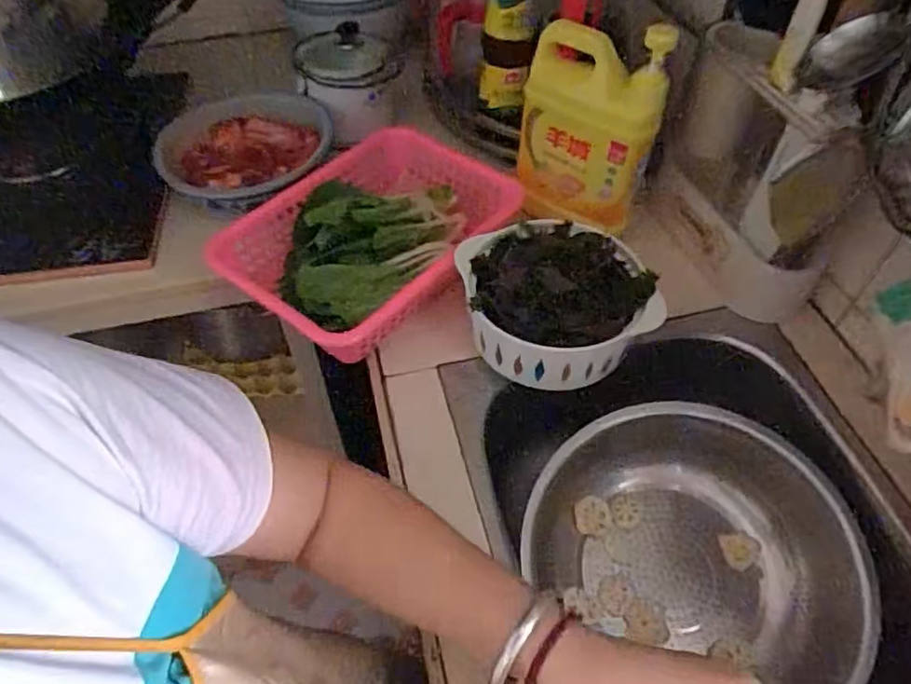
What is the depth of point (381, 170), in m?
0.66
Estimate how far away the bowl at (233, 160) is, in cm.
79.4
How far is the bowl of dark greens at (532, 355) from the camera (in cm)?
61.9
